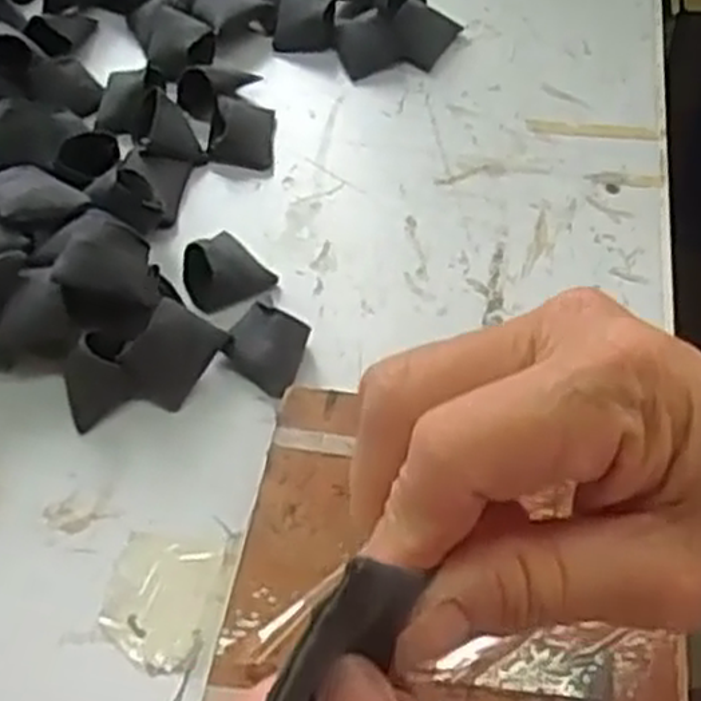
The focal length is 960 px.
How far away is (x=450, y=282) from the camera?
0.50 metres

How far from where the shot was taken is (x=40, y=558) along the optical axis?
0.44 m

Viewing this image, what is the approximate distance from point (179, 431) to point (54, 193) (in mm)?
143

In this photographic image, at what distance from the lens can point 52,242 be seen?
50.1 cm

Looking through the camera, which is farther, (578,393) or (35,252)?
(35,252)

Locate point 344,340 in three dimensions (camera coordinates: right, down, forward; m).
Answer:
(-0.002, -0.007, 0.490)

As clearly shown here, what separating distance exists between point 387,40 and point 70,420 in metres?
0.29

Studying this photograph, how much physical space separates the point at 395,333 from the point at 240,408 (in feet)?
0.27

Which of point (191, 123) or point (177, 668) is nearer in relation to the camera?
point (177, 668)

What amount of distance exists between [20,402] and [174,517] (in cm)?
10.0

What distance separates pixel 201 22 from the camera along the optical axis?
592 millimetres

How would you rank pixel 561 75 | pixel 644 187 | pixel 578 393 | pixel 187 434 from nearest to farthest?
pixel 578 393
pixel 187 434
pixel 644 187
pixel 561 75

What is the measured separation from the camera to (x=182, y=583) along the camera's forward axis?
43.0 cm

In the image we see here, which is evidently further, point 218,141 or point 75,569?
point 218,141

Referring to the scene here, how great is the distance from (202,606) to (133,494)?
2.50 inches

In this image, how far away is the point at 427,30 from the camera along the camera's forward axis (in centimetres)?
59.3

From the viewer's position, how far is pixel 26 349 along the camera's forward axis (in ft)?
1.57

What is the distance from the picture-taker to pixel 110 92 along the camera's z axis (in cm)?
58.4

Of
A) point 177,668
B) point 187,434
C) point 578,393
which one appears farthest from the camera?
point 187,434

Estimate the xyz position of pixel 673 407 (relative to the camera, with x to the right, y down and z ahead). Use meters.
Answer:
(0.060, 0.010, 0.174)

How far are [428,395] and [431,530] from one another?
0.03 m

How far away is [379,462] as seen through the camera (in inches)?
7.57

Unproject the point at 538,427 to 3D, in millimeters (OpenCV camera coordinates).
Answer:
(34, 13, 173)
